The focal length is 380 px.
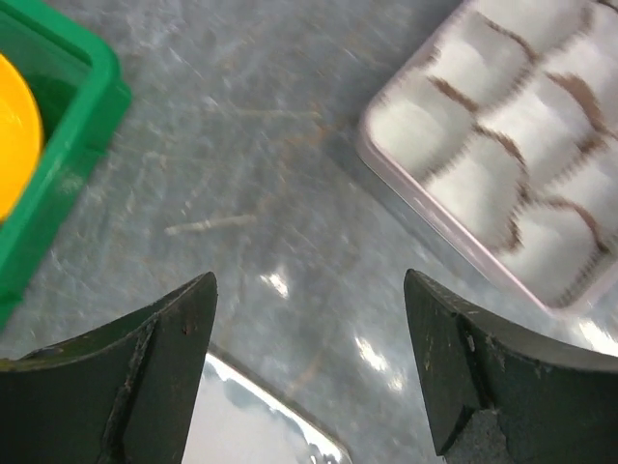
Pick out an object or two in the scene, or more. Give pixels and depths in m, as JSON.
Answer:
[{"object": "green plastic tray", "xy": [78, 127], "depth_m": 0.214}]

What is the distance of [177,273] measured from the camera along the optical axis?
28.4 centimetres

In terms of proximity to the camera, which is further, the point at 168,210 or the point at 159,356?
the point at 168,210

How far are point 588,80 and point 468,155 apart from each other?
94 millimetres

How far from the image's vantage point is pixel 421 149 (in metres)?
0.275

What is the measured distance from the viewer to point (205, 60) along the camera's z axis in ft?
0.893

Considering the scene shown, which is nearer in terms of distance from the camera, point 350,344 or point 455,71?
point 455,71

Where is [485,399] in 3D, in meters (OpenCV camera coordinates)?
(0.036, 0.035, 0.080)

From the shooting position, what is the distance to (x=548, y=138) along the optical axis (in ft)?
0.826

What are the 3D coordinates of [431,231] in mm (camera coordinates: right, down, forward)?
(88, -1, 286)

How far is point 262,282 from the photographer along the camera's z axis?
286 mm

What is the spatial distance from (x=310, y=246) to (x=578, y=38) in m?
0.229

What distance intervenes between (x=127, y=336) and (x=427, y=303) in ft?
0.277

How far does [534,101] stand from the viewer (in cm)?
24.9

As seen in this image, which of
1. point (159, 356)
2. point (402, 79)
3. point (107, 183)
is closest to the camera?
point (159, 356)

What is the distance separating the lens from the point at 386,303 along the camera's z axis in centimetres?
28.9

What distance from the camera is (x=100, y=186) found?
278 millimetres

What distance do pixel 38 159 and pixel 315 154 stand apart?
0.176 meters
